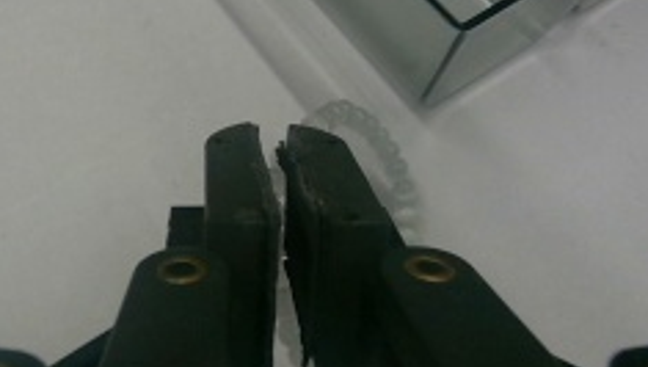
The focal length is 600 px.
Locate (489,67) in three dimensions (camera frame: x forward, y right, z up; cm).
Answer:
(17.9, 4.6, 3.3)

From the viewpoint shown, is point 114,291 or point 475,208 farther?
point 475,208

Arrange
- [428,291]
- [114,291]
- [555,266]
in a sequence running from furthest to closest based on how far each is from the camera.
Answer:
[555,266] > [114,291] > [428,291]

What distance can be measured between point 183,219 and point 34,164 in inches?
3.37

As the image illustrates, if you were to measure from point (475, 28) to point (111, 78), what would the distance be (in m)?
0.099

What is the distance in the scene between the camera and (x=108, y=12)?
0.574ft

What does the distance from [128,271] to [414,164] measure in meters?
0.082

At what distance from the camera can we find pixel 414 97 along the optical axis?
171 mm

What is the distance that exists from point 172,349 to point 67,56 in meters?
0.135

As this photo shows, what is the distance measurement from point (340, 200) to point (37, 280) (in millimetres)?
96

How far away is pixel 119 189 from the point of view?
0.505 feet

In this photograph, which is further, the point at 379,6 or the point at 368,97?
the point at 368,97

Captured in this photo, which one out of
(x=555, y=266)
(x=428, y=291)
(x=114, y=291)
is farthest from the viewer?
(x=555, y=266)

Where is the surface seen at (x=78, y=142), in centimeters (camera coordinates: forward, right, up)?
(15.7, -6.8, 1.1)

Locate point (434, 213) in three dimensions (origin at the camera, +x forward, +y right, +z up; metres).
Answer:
(0.165, 0.028, -0.008)

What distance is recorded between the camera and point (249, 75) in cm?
17.3

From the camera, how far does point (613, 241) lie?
6.68 inches

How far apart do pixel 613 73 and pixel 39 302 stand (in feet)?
0.571

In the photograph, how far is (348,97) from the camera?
17.4 cm

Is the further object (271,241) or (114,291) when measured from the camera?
(114,291)

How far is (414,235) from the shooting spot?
0.161 m

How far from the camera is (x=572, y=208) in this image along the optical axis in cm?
17.2

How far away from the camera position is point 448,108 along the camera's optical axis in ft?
0.585
